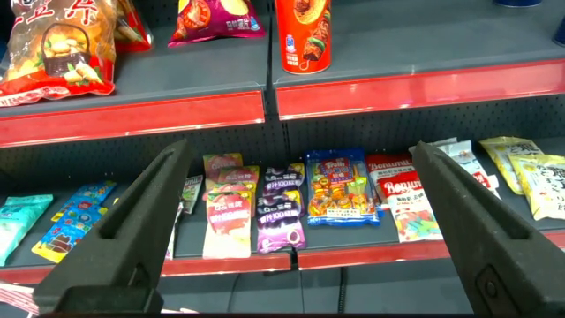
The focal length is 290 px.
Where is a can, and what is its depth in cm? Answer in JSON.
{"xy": [303, 14], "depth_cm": 31.8}
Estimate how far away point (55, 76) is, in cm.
38.0
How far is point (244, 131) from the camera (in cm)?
75.7
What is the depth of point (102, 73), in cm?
38.4
